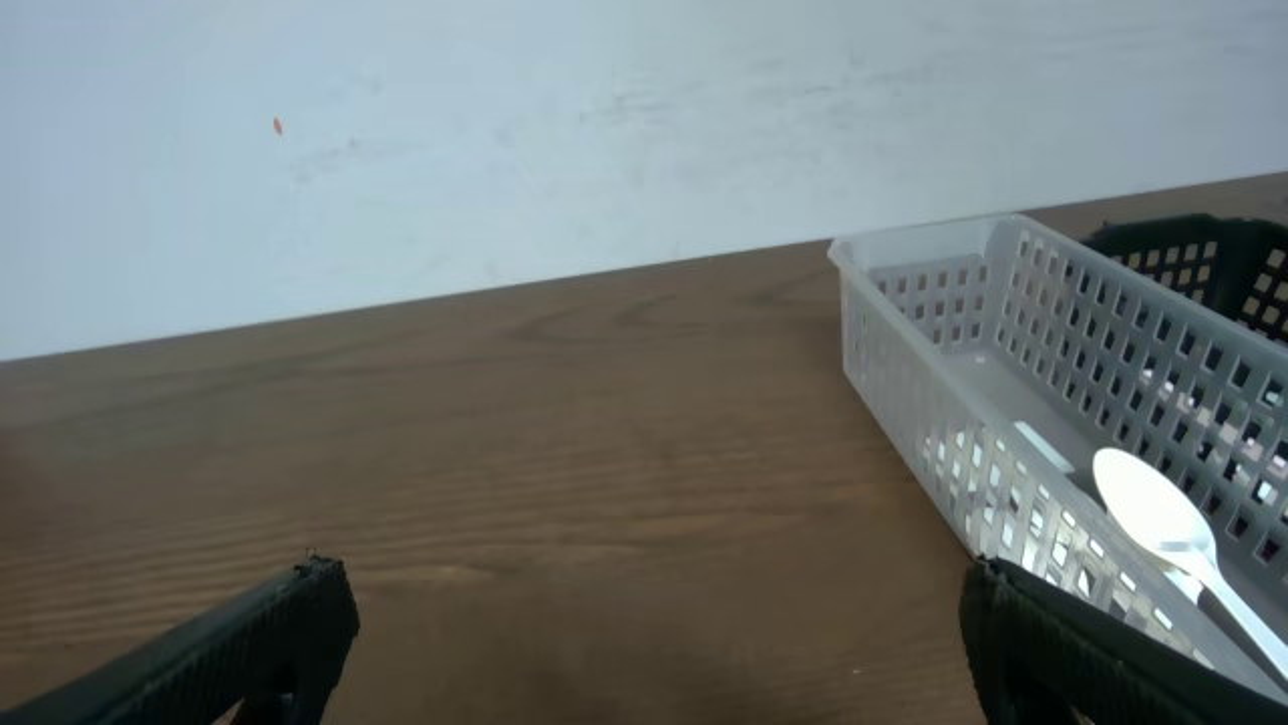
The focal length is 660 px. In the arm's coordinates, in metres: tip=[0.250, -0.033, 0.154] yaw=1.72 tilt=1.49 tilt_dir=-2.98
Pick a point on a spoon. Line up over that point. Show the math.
Spoon: at (1156, 514)
Spot straight below the gripper: below the picture
Error right in the picture ≈ 0.205 m
Error up in the picture ≈ 0.142 m
Picture right, in the arm's axes = (cos(yaw), sin(yaw)) = (cos(1.72), sin(1.72)) = (-0.149, 0.989)
Picture up, in the arm's axes = (-sin(yaw), cos(yaw)) = (-0.989, -0.149)
Move = error right × picture right + error up × picture up = 0.205 × (-0.149, 0.989) + 0.142 × (-0.989, -0.149) = (-0.171, 0.182) m
Target = tip + move = (0.250, -0.033) + (-0.171, 0.182) = (0.079, 0.149) m
Distance to move = √((-0.171)² + 0.182²) = 0.250 m
Lined up before the move (within 0.02 m)? 0.250 ≥ 0.02, so no
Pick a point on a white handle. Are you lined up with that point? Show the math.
White handle: at (1236, 603)
Spot straight below the gripper: below the picture
Error right in the picture ≈ 0.216 m
Error up in the picture ≈ 0.106 m
Picture right, in the arm's axes = (cos(yaw), sin(yaw)) = (cos(1.72), sin(1.72)) = (-0.149, 0.989)
Picture up, in the arm's axes = (-sin(yaw), cos(yaw)) = (-0.989, -0.149)
Move = error right × picture right + error up × picture up = 0.216 × (-0.149, 0.989) + 0.106 × (-0.989, -0.149) = (-0.137, 0.198) m
Target = tip + move = (0.250, -0.033) + (-0.137, 0.198) = (0.113, 0.165) m
Distance to move = √((-0.137)² + 0.198²) = 0.241 m
Lined up (within 0.02 m)? 0.241 ≥ 0.02, so no
